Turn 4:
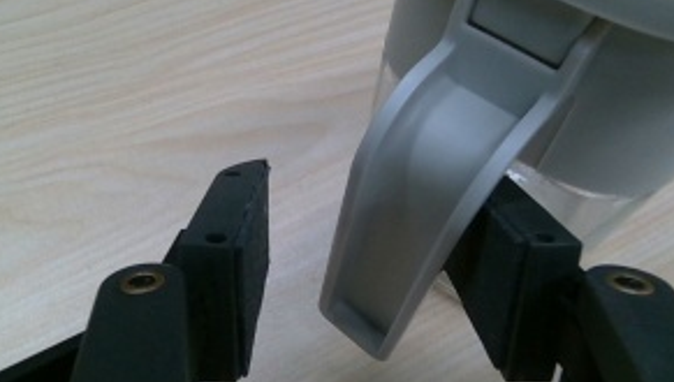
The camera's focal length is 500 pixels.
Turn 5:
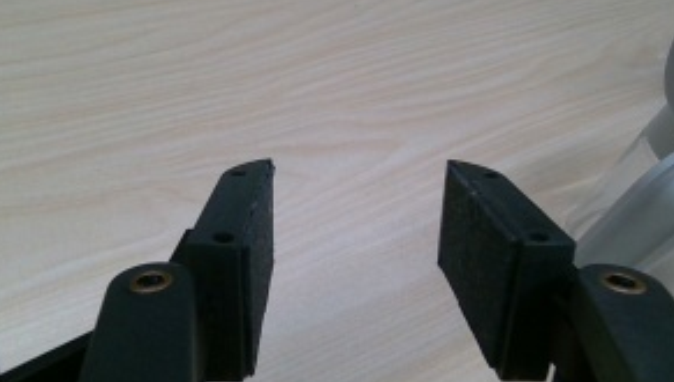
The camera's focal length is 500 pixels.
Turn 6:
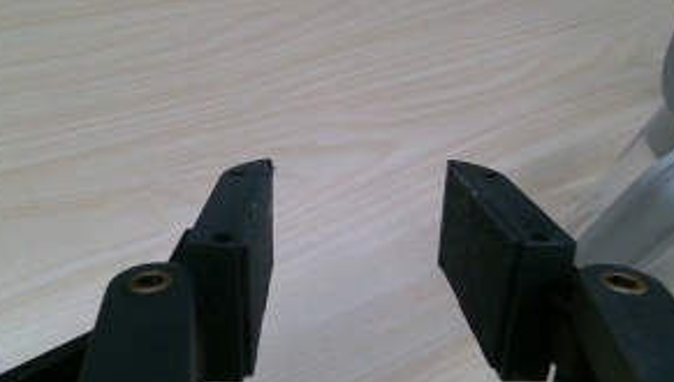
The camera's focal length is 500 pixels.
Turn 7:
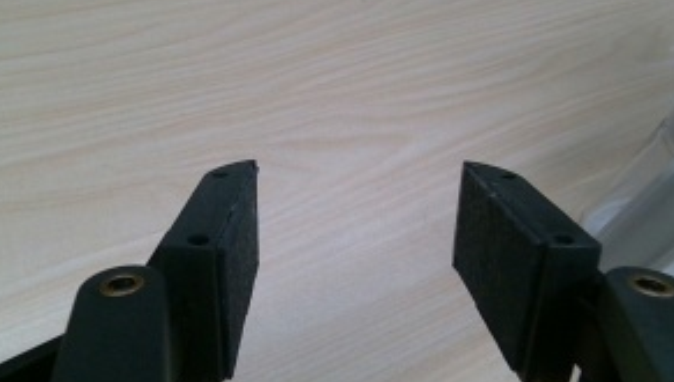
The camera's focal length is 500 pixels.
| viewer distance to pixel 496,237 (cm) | 9.6 |
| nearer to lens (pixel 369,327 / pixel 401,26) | pixel 369,327 |
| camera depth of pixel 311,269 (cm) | 20.9 |
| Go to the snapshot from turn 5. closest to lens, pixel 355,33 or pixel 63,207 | pixel 63,207 |
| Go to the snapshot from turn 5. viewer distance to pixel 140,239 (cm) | 21.2 |
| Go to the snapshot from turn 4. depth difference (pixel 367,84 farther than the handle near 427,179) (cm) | 12.7 |
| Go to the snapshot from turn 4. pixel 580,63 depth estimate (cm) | 8.0 |
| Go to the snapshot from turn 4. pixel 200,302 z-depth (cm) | 8.0 |
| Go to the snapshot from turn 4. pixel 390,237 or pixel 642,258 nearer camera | pixel 390,237 |
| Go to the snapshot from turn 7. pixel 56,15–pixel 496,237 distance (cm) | 29.9 |
